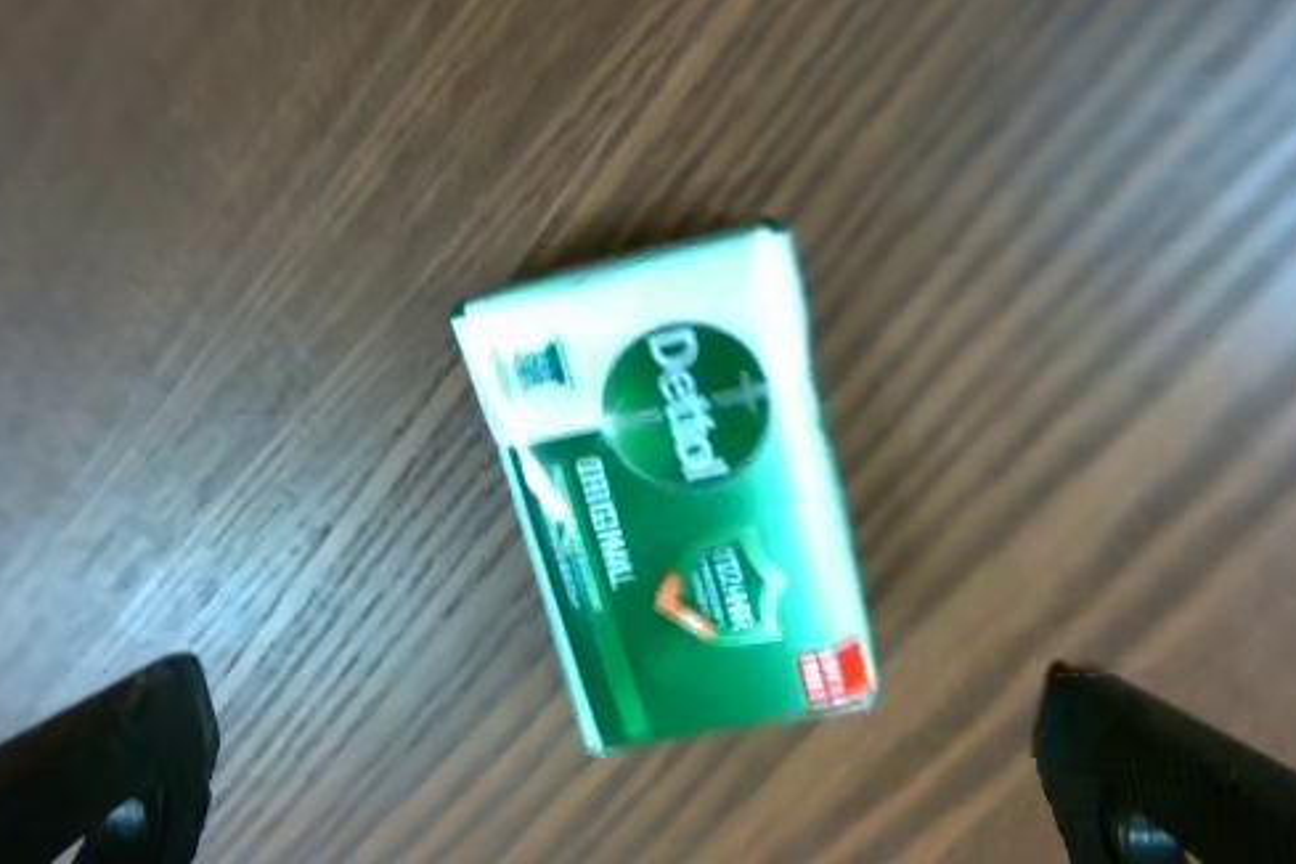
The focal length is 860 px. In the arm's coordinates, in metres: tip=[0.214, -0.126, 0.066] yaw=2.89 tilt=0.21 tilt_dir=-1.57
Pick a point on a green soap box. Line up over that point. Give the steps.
Green soap box: at (669, 520)
Going straight down, the gripper lands at: (664, 521)
Gap right in the picture ≈ 0.001 m
Gap up in the picture ≈ 0.000 m
Picture right, in the arm's axes = (cos(yaw), sin(yaw)) = (cos(2.89), sin(2.89)) = (-0.969, 0.249)
Picture up, in the arm's axes = (-sin(yaw), cos(yaw)) = (-0.249, -0.969)
Move = gap right * picture right + gap up * picture up = 0.001 * (-0.969, 0.249) + 0.000 * (-0.249, -0.969) = (-0.001, 0.000) m
Target = tip + move = (0.214, -0.126) + (-0.001, 0.000) = (0.213, -0.126) m
Length of the move = sqrt((-0.001)^2 + 0.000^2) = 0.001 m
Lined up to begin with (within 0.02 m)? 0.001 < 0.02, so yes
